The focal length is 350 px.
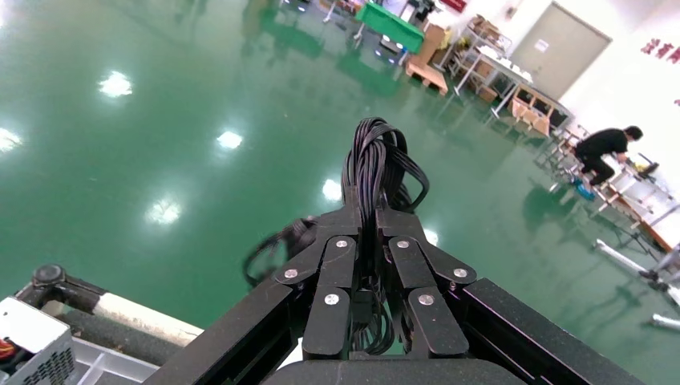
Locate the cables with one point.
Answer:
(377,160)

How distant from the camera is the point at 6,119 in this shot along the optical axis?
5.622 ft

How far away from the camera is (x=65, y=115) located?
1.91 metres

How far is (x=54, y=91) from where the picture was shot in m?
2.00

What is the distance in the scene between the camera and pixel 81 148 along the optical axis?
70.93 inches

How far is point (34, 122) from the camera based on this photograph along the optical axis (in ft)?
5.83

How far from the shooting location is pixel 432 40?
6.68 meters

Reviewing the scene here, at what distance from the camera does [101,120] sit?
2.02 metres

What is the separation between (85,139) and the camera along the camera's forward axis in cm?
185.8
